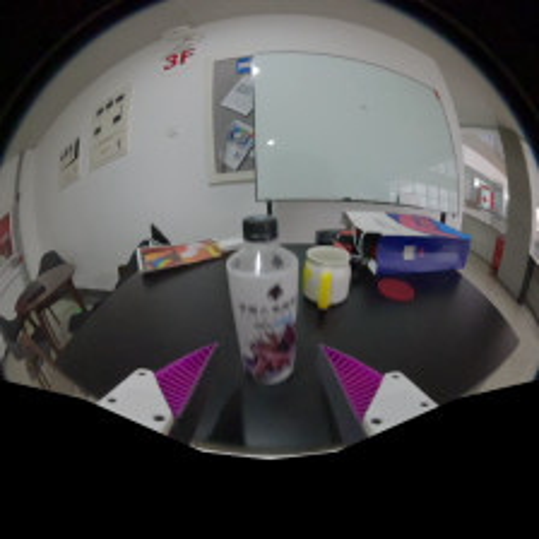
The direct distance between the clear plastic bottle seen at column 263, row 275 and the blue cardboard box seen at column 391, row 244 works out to 42 cm.
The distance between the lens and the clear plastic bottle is 17 cm.
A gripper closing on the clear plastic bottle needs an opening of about 6 cm.
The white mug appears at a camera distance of 35 cm.
